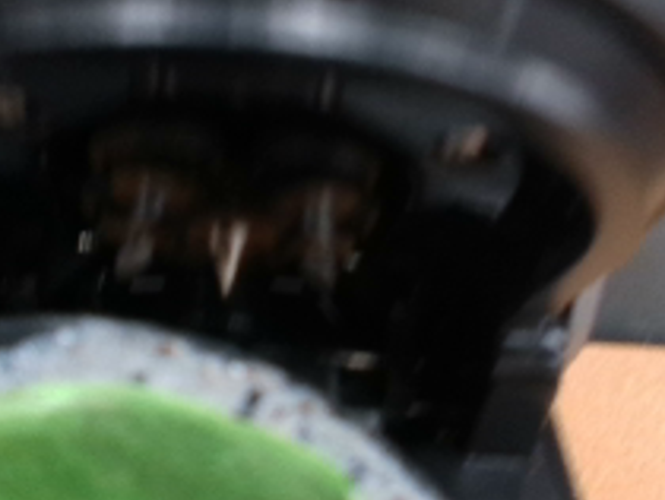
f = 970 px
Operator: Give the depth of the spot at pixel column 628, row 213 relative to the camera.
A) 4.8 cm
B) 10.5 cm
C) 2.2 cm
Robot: B
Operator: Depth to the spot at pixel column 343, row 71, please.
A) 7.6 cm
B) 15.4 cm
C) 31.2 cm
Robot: A
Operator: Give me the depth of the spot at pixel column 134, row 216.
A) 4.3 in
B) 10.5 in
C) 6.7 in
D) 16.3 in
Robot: A
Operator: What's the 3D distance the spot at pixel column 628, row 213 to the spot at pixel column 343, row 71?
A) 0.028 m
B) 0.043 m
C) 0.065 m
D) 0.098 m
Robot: B
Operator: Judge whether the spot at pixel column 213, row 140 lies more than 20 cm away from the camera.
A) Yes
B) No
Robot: B
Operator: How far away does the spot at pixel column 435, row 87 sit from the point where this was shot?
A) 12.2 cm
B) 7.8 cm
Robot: B
